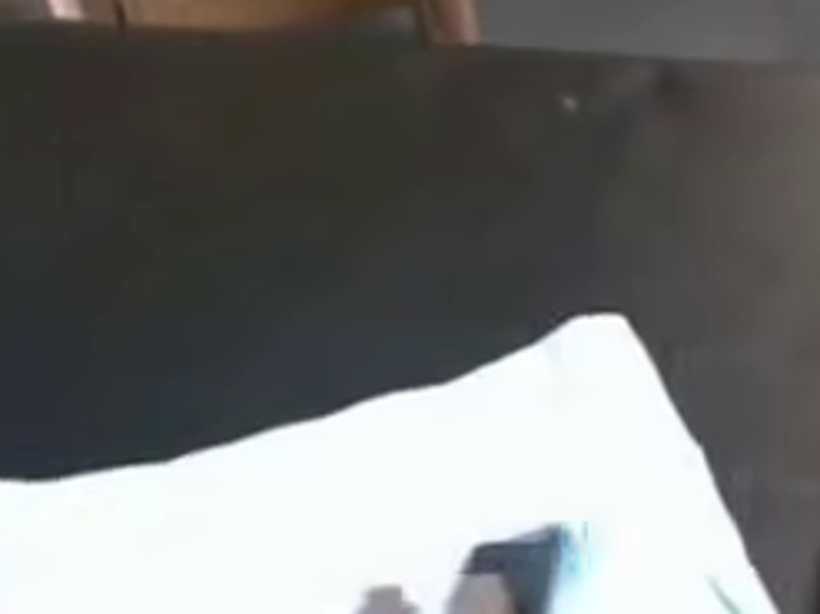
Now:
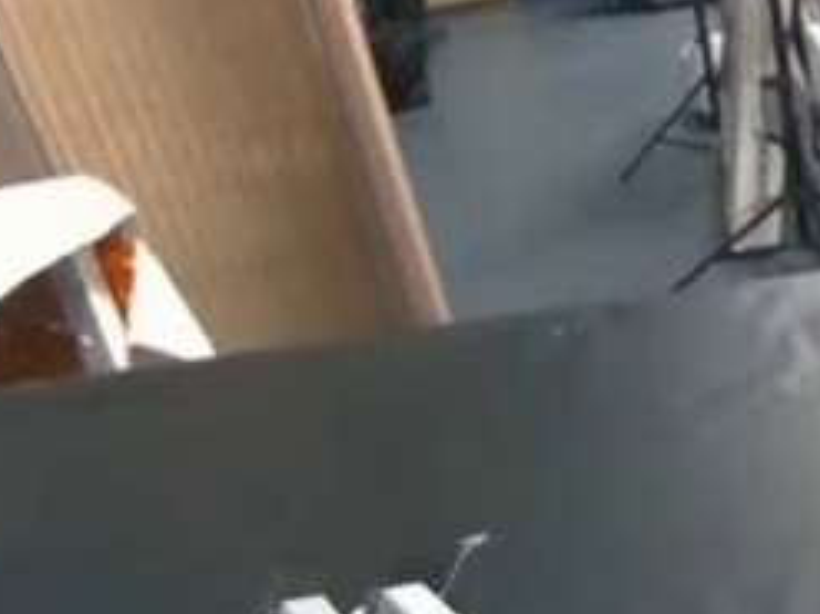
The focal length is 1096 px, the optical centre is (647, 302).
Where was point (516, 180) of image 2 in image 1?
out of view
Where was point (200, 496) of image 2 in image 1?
out of view
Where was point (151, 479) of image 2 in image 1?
out of view
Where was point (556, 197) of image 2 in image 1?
out of view
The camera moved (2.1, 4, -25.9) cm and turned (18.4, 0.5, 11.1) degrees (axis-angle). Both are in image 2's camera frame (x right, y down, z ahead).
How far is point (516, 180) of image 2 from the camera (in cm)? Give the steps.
Match in image 1: out of view, so can't triangulate
Estimated depth: about 384.0 cm
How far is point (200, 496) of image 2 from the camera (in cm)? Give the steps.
Match in image 1: out of view, so can't triangulate
Estimated depth: about 52.3 cm
